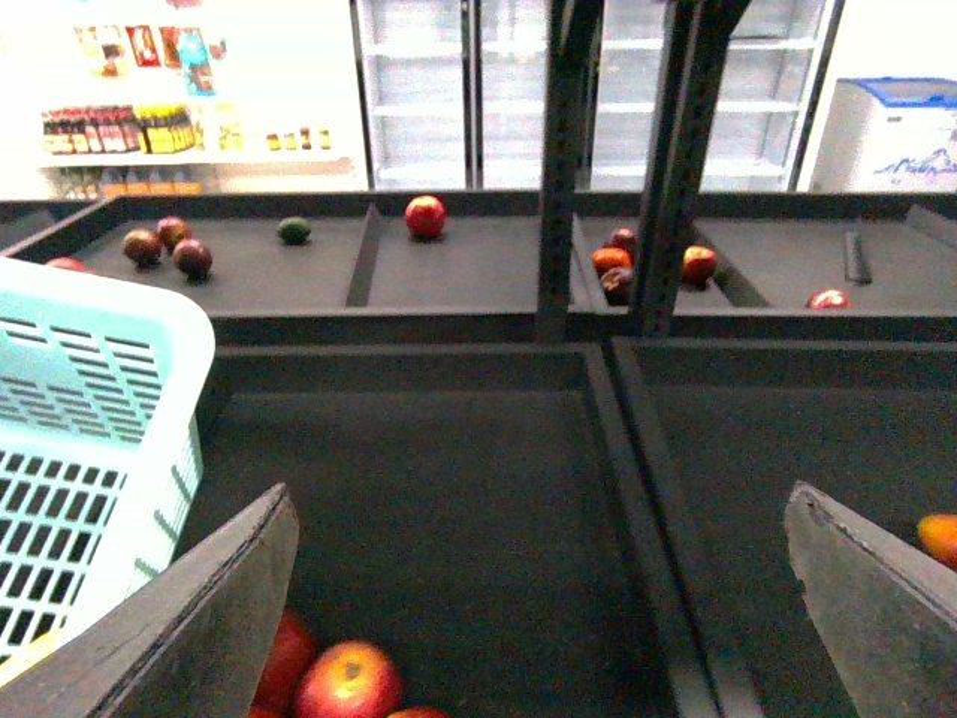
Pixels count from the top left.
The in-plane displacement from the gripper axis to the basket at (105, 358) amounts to 0.242 meters left and 0.110 meters down.
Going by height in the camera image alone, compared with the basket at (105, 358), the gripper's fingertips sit lower.
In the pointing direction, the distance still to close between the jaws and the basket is 0.245 meters.
